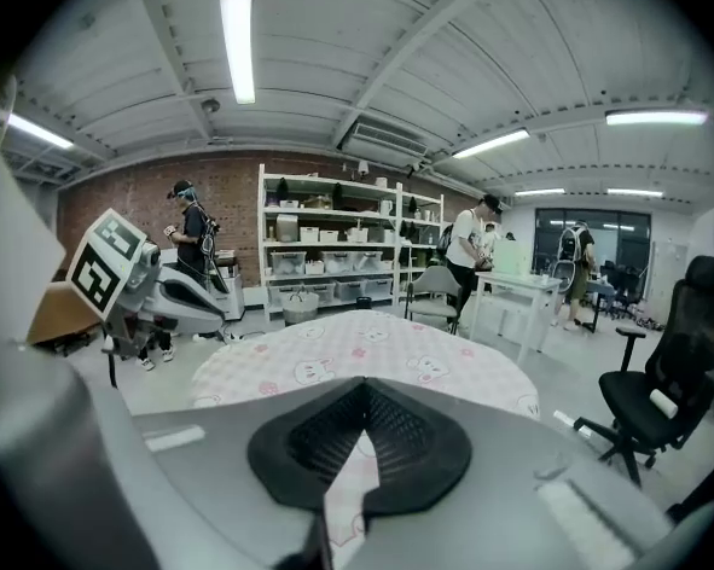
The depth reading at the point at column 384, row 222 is 10.0 ft.
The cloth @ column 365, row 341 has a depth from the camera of 1.6 ft.
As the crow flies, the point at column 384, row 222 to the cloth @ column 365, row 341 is 9.5 ft.
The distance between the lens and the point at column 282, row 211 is 6.9 ft.
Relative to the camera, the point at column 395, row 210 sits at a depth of 9.5 ft.
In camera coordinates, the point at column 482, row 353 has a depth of 1.3 ft.
